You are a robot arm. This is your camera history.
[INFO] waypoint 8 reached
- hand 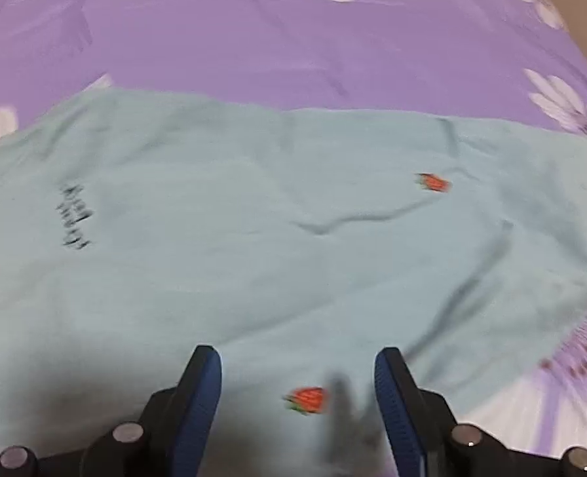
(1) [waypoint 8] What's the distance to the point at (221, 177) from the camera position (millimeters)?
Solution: The point at (221, 177) appears at a camera distance of 193 mm.
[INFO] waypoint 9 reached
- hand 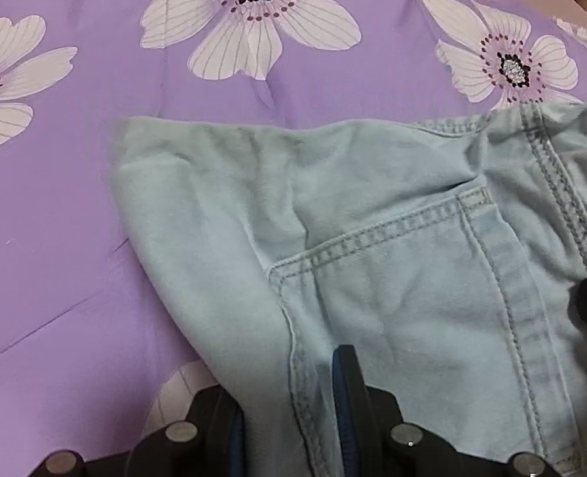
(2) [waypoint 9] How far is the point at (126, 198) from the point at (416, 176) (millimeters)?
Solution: Going straight from the point at (126, 198) to the point at (416, 176) covers 92 mm.
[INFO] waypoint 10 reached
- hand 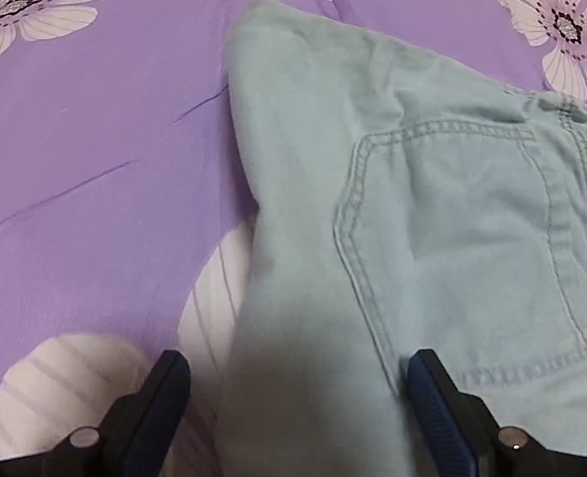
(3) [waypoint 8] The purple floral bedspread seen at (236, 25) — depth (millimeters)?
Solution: Looking through the camera, the purple floral bedspread seen at (236, 25) is about 302 mm away.
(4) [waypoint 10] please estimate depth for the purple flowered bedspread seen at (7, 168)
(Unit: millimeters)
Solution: Looking through the camera, the purple flowered bedspread seen at (7, 168) is about 159 mm away.
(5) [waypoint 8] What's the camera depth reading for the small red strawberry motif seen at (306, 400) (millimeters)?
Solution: The estimated depth of the small red strawberry motif seen at (306, 400) from the camera is 139 mm.
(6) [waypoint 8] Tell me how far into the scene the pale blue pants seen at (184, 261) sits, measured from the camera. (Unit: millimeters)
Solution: Measured from the camera, the pale blue pants seen at (184, 261) is 162 mm away.
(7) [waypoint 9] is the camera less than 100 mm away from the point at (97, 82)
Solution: No
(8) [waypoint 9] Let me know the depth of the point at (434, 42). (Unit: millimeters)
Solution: From the lens, the point at (434, 42) is about 340 mm away.
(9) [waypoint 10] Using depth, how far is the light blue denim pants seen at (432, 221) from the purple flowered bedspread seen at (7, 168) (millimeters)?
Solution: The estimated distance from the purple flowered bedspread seen at (7, 168) to the light blue denim pants seen at (432, 221) is 191 mm.
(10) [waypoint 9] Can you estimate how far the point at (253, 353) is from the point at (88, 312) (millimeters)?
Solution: distance from the point at (88, 312) to the point at (253, 353) is roughly 107 mm
